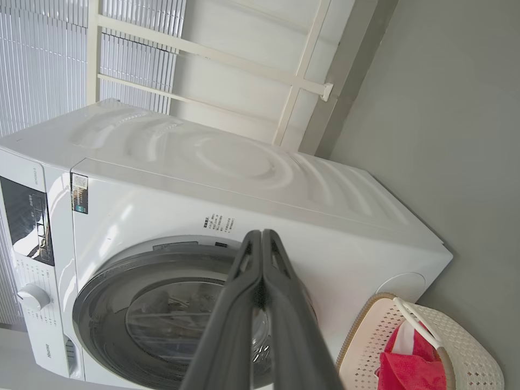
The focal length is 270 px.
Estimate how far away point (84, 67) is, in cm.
119.8
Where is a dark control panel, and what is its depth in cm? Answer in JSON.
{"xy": [23, 216], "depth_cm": 41.9}
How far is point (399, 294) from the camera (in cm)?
52.9
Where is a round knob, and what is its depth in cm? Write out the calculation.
Pixel: (32, 297)
Edge pixels: (22, 286), (43, 307)
Size in pixels = √((43 − 22)² + (307 − 286)²) = 30 px
True size ≈ 5.3 cm
Depth = focal length × true size / size in pixels = 270 × 5.3 / 30 = 47.7 cm
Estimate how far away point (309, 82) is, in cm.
115.8
